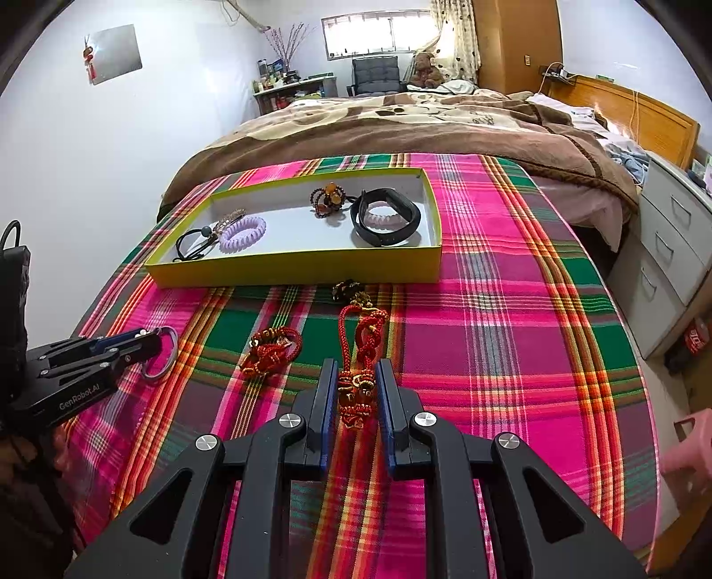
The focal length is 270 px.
<question>In this picture, how far from the camera is the point at (482,137)? Use cm. Don't use digits.</question>
<answer>Sixty-three centimetres.</answer>
<question>In this picture, how far from the camera is the point at (151,134)? Use cm. Don't use digits.</question>
<answer>One hundred ten centimetres.</answer>
<question>In this picture, how far from the camera is the point at (479,395)? Use cm. Don't use digits.</question>
<answer>Thirteen centimetres.</answer>
<question>In this picture, how far from the camera is the point at (410,512)? Use cm. Don't use digits.</question>
<answer>Ten centimetres.</answer>
<question>In this picture, how far from the camera is the point at (393,483)? Use cm. Don't use digits.</question>
<answer>Eleven centimetres.</answer>
<question>In this picture, how far from the camera is the point at (414,353)? Use cm. Don't use digits.</question>
<answer>Sixteen centimetres.</answer>
